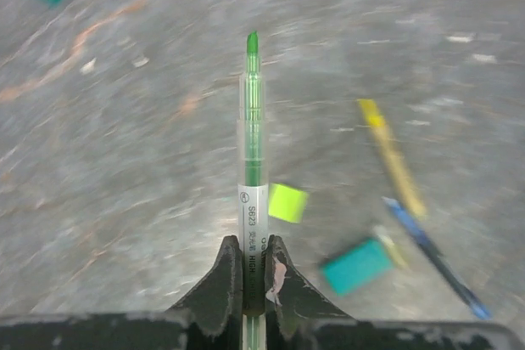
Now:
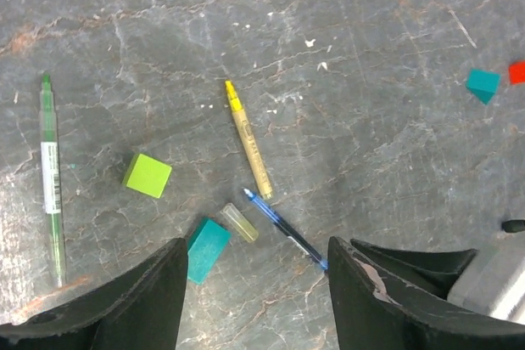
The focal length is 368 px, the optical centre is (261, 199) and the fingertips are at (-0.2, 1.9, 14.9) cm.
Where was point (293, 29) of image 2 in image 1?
[442, 29]
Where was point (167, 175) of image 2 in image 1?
[305, 201]
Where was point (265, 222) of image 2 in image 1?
[412, 242]
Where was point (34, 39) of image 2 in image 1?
[197, 101]
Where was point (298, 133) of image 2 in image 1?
[457, 142]
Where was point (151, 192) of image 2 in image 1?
[291, 218]
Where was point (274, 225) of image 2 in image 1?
[420, 247]
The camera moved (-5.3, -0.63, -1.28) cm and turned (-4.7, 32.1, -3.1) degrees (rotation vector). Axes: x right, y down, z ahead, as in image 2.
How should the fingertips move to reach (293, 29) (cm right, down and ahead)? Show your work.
Match in image 1: (442, 29)
Lens distortion: small
Without the rotation = (442, 29) rotated by (4.7, -32.1, 3.1) degrees = (234, 15)
Disparity in x = 234 - 293 = -59 px
Pixels from centre = 234 - 261 = -27 px
Depth = (focal length * move right - pixels from centre * move ahead) / disparity = (368 * (-5.3) - (-27) * (-1.28)) / (-59) = (-1950.4 - 34.56) / (-59) = -1984.96 / (-59) = 33.6 cm
Right of the camera = (x - centre x) * depth / focal length = (293 - 261) * 33.6 / 368 = 2.9 cm
Down from the camera = (y - centre y) * depth / focal length = (29 - 199) * 33.6 / 368 = -15.5 cm
From the fingertips = (right, down, depth) - fingertips = (2.9, -15.5, 33.6) - (-0.2, 1.9, 14.9) = (3.1, -17.4, 18.7) cm
If I closed now, would that point be between the fingertips? no
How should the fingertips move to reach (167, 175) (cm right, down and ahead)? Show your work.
Match in image 1: (305, 201)
Lens distortion: small
Without the rotation = (305, 201) rotated by (4.7, -32.1, 3.1) degrees = (88, 165)
Disparity in x = 88 - 167 = -79 px
Pixels from centre = 88 - 261 = -173 px
Depth = (focal length * move right - pixels from centre * move ahead) / disparity = (368 * (-5.3) - (-173) * (-1.28)) / (-79) = (-1950.4 - 221.44) / (-79) = -2171.84 / (-79) = 27.5 cm
Right of the camera = (x - centre x) * depth / focal length = (167 - 261) * 27.5 / 368 = -7.0 cm
Down from the camera = (y - centre y) * depth / focal length = (175 - 199) * 27.5 / 368 = -1.8 cm
From the fingertips = (right, down, depth) - fingertips = (-7.0, -1.8, 27.5) - (-0.2, 1.9, 14.9) = (-6.8, -3.7, 12.6) cm
If I closed now, would that point be between the fingertips? no
